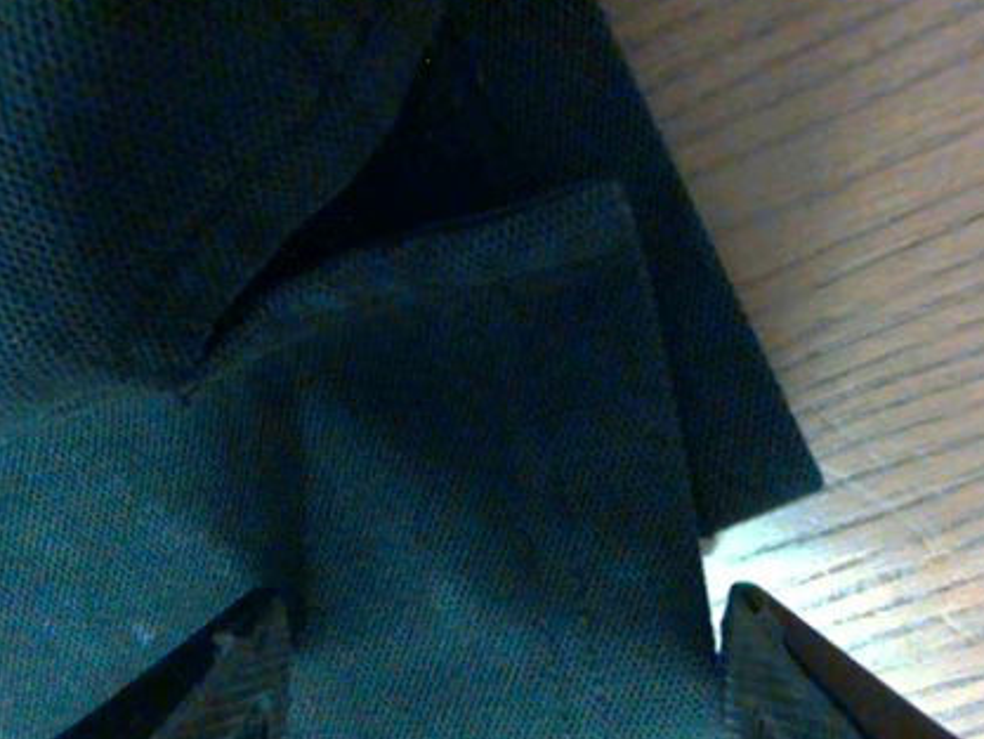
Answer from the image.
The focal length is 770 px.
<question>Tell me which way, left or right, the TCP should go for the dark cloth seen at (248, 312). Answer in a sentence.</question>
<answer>I'd say left.</answer>
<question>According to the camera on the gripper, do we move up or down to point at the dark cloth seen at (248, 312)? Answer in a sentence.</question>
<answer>Camera frame says up.</answer>
